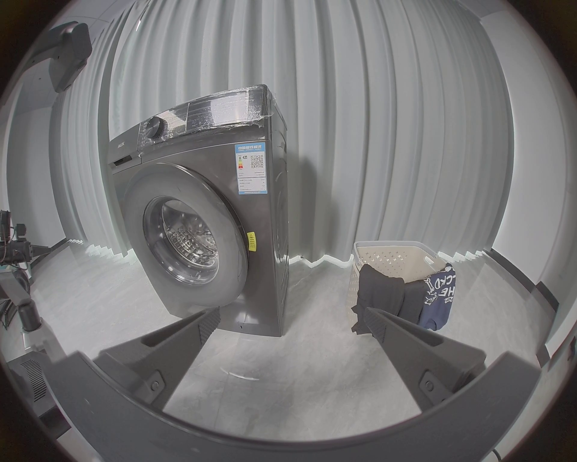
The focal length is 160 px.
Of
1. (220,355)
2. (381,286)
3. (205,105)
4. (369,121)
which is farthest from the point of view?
(369,121)

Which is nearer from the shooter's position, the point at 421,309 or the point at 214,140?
the point at 214,140

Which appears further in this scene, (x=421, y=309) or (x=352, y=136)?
(x=352, y=136)

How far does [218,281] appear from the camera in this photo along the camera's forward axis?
16.62 inches

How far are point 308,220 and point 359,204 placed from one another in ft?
1.046

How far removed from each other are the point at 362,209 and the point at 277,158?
0.754 m

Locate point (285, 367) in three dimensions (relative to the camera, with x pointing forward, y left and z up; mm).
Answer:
(474, 10, -516)

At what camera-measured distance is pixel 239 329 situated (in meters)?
0.581

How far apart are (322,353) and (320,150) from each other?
3.103 feet

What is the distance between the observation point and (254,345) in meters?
0.558

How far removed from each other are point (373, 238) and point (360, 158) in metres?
0.510

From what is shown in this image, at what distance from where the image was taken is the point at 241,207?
0.353m

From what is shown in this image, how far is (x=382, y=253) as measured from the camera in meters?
0.652

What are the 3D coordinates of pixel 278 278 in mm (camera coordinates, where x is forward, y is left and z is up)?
(474, 31, -148)

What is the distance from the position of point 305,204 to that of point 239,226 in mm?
613

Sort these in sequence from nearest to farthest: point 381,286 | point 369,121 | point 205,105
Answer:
1. point 205,105
2. point 381,286
3. point 369,121

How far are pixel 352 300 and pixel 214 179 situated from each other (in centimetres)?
67.5

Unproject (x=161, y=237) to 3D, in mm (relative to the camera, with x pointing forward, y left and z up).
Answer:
(466, 455, -25)

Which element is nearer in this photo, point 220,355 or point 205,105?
point 205,105

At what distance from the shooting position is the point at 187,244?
19.78 inches

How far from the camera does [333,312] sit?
2.301ft

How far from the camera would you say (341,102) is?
693 millimetres

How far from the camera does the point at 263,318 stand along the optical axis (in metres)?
0.525
